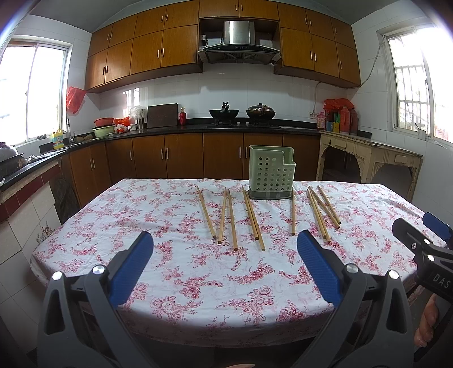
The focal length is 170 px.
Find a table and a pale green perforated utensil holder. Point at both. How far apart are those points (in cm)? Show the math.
Table: at (119, 226), depth ≈ 33.8 cm
Pale green perforated utensil holder: at (271, 173), depth ≈ 46.2 cm
Gap across the image ≈ 39.1 cm
Depth gap = 46.2 - 33.8 = 12.4 cm
Straight-line distance = sqrt(gap across the image^2 + depth gap^2) = sqrt(39.1^2 + 12.4^2) = 41.0 cm
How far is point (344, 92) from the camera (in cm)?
180.6
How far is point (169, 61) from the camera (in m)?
1.457
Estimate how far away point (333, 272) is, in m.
0.066
